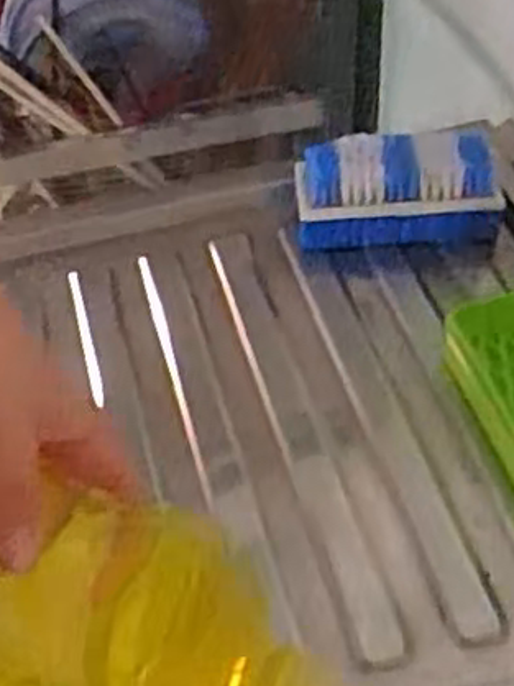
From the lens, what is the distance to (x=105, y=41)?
2.982 feet

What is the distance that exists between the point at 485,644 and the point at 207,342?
23.7cm

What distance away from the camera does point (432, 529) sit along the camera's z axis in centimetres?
48.0

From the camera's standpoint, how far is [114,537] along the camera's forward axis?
34.6cm

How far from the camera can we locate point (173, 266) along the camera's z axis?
620 millimetres

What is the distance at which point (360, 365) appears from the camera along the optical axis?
57.6cm

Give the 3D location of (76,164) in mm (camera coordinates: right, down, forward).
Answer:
(-148, -146, 899)

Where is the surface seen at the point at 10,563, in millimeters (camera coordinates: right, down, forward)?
(-73, 65, 321)

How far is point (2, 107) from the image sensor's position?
861mm

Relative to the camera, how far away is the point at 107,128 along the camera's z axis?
0.907m

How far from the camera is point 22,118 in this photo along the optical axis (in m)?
0.869

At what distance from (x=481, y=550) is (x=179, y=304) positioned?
229 mm

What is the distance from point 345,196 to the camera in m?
0.598

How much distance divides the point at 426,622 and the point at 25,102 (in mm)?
569

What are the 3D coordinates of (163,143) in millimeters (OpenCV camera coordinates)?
(-78, -165, 913)

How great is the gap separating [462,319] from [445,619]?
0.155 meters
